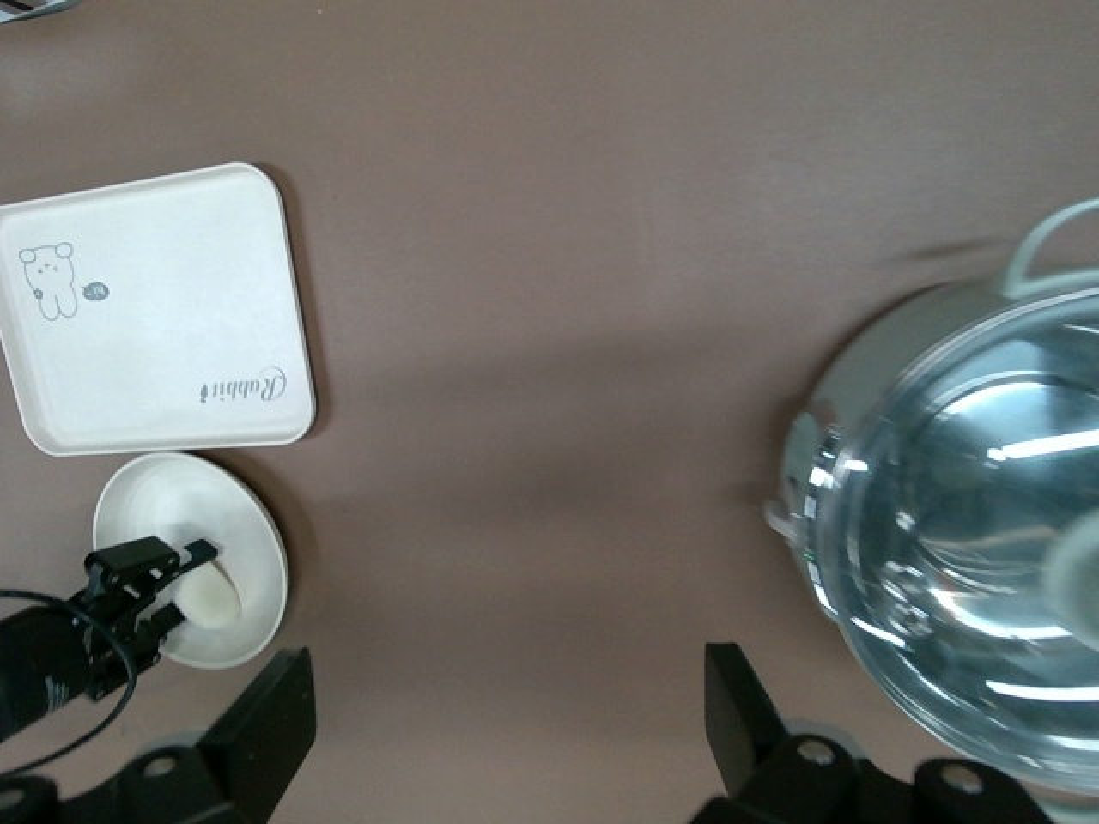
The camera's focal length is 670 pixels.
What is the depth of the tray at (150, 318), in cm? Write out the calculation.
Physical size ≈ 22.0 cm
Edge pixels: (127, 184), (170, 448)
Size in pixels = sqrt((170 - 127)^2 + (448 - 184)^2) = 267 px
Distance = focal length * physical size / size in pixels = 670 * 22.0 / 267 = 55.2 cm
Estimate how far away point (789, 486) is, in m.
0.380
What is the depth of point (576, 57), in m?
0.433
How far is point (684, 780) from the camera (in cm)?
52.1
